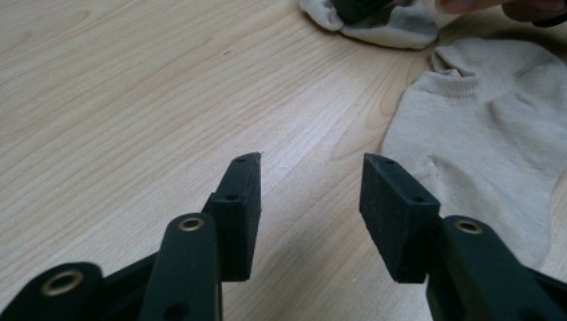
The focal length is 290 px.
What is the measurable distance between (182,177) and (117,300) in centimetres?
9.2

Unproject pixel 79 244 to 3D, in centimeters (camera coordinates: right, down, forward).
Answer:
(-9.1, 3.7, 12.8)

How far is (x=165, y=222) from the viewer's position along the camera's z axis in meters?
0.135

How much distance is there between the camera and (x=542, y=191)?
0.465 feet

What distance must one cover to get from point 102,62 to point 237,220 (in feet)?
0.598

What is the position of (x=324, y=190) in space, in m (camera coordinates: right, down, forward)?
(0.020, 0.015, 0.145)

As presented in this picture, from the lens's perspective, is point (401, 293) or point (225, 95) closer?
point (401, 293)

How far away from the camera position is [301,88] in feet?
0.599

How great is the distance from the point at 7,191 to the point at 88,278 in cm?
13.3

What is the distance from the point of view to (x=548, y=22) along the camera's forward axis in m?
0.204

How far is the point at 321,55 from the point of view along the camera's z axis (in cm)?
20.0

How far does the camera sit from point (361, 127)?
16.7 centimetres

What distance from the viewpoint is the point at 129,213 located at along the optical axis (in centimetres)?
13.7

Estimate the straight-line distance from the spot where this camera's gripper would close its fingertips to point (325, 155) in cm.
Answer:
4.7

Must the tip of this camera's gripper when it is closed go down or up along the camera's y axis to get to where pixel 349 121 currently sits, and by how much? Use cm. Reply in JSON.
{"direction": "up", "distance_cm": 2.5}

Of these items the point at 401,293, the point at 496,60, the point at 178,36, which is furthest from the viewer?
the point at 178,36

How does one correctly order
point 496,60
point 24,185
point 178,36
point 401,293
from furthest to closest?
point 178,36 → point 496,60 → point 24,185 → point 401,293

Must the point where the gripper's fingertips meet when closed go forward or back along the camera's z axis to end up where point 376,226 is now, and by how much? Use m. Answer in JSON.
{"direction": "back", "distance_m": 0.020}

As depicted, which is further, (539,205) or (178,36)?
(178,36)

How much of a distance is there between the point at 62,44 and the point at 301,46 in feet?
0.551

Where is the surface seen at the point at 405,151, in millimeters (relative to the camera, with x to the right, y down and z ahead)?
(65, -5, 153)

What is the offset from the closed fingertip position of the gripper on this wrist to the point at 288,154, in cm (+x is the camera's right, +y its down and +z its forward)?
(-0.7, -0.5, 4.5)

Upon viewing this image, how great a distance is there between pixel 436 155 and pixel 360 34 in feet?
0.357

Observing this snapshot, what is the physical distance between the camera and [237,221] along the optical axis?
72 mm

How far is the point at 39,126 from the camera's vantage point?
0.163 m

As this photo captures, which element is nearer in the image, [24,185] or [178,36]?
[24,185]

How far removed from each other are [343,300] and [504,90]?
15.9 cm
